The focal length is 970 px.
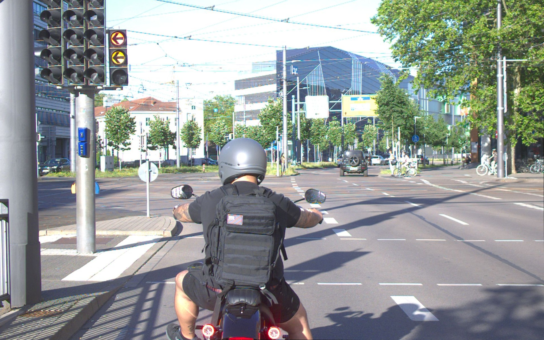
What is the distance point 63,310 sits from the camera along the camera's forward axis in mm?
8607

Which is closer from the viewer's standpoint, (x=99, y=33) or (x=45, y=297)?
(x=45, y=297)

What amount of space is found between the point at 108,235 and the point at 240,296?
12.3 metres

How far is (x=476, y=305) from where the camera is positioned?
32.2 ft

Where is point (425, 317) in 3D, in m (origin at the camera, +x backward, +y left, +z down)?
(-9.12, -1.46, 1.41)

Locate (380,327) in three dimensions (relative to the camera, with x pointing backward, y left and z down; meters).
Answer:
(-8.61, -0.97, 1.42)

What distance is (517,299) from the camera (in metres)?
10.4

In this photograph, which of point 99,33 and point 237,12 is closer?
point 99,33

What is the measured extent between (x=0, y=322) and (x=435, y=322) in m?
3.83

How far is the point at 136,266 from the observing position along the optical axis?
1281 cm

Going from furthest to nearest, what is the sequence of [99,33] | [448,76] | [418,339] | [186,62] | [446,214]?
[448,76] → [186,62] → [446,214] → [99,33] → [418,339]

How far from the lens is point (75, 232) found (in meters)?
17.1

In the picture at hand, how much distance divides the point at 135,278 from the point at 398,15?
188 ft

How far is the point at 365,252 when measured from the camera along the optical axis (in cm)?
1494

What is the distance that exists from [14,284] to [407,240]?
9.83 m

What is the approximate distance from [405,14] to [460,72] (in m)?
6.29

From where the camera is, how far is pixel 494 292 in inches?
421

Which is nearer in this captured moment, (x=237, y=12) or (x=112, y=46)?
(x=112, y=46)

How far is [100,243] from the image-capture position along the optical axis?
14.1m

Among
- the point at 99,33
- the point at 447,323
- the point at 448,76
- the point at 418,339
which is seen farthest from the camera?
the point at 448,76

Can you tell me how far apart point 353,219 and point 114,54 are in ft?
30.7

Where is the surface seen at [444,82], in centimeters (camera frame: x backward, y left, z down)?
(-6801, -1218, -588)

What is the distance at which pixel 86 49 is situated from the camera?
1373 cm
